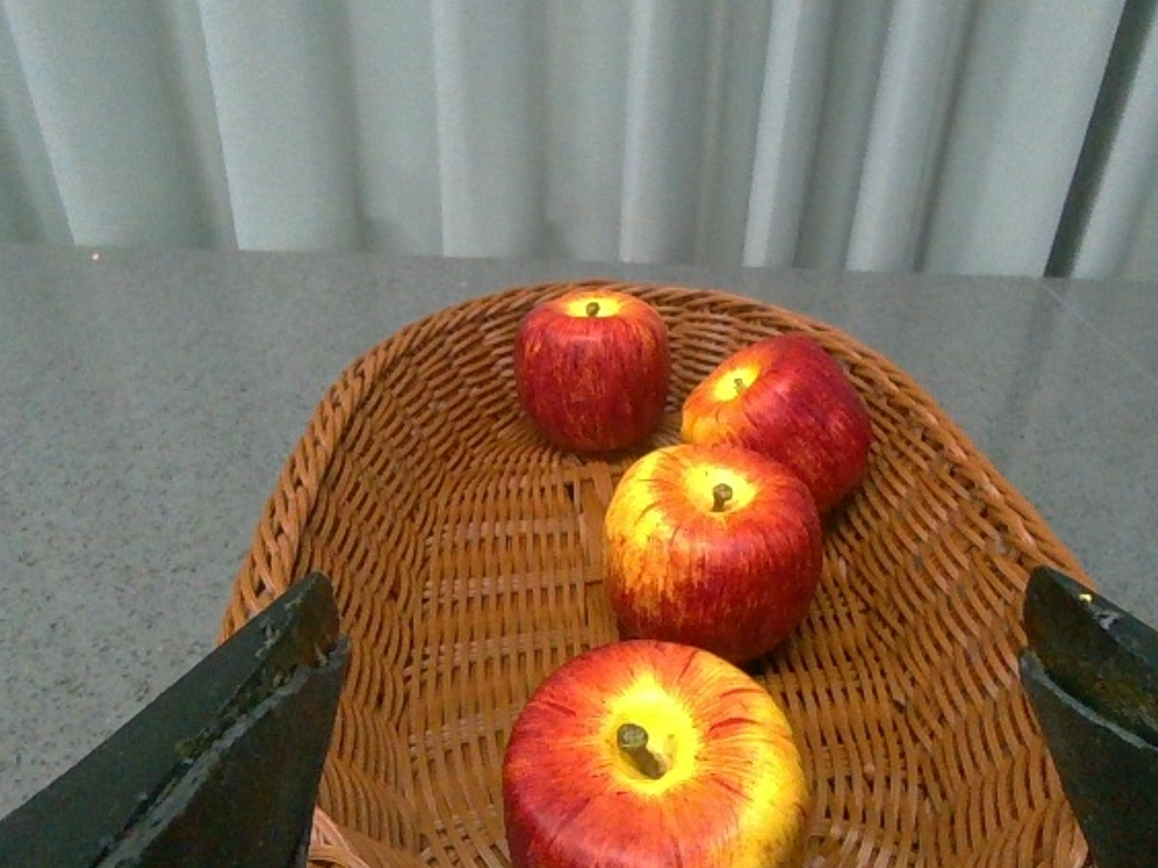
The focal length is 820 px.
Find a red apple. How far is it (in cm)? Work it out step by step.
Pixel: (589, 346)
Opposite edges: (592, 291), (592, 451)
Size in the image = 451 - 291 = 160 px
Real size ≈ 7.2 cm
Depth = focal length * real size / size in the image = 820 * 7.2 / 160 = 36.9 cm
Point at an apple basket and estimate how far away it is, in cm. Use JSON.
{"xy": [453, 531], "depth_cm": 33.5}
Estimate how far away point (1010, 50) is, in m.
0.596
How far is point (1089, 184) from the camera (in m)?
0.638
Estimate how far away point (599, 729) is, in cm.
18.2
